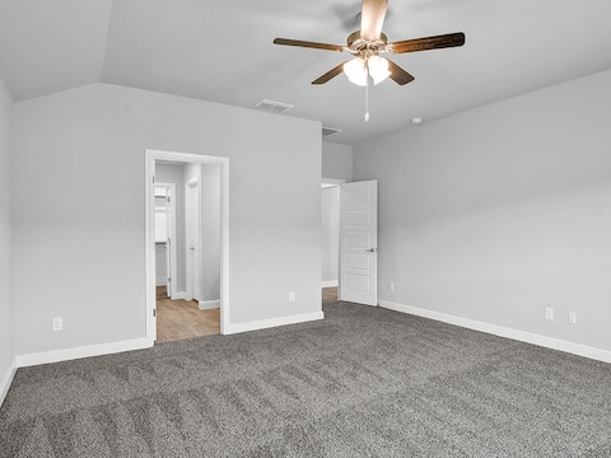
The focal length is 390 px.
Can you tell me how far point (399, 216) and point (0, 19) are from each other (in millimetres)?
4801

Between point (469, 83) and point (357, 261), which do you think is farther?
point (357, 261)

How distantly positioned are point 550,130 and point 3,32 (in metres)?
4.66

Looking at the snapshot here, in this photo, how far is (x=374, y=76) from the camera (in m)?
2.61

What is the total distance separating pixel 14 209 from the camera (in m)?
3.75

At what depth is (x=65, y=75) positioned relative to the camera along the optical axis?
3.54 metres

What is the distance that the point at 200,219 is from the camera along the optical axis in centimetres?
643

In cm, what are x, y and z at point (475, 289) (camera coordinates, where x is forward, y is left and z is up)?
(469, -213, -76)

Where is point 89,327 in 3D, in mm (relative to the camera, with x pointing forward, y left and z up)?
(4019, 2108, -972)

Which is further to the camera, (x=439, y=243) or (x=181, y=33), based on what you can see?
(x=439, y=243)

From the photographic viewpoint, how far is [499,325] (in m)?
4.41

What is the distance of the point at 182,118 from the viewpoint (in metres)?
4.46

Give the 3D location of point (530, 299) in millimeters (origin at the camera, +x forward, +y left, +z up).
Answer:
(4108, -2496, -783)

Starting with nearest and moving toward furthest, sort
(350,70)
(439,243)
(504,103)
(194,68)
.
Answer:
(350,70), (194,68), (504,103), (439,243)

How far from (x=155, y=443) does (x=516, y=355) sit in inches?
128

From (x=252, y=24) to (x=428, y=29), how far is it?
4.14ft

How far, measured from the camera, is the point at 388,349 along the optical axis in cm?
399

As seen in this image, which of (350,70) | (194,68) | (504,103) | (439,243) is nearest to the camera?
(350,70)

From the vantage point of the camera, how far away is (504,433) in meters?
2.31

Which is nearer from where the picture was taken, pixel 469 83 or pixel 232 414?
pixel 232 414

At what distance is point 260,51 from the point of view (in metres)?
3.25

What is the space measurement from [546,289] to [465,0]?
3051mm

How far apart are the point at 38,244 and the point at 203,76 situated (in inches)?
86.4
